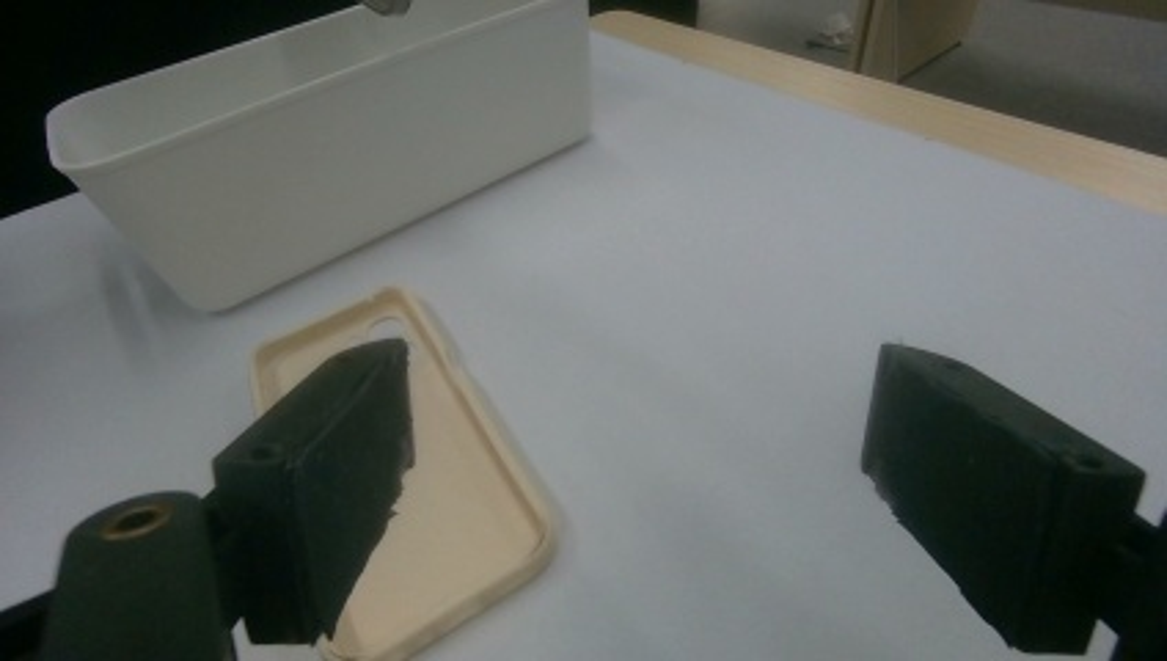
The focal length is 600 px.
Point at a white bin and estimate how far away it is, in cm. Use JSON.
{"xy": [342, 152], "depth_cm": 29.7}
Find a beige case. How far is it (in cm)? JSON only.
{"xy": [455, 483], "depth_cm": 22.7}
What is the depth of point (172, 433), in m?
0.262
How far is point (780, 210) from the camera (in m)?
0.322
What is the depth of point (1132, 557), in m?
0.061
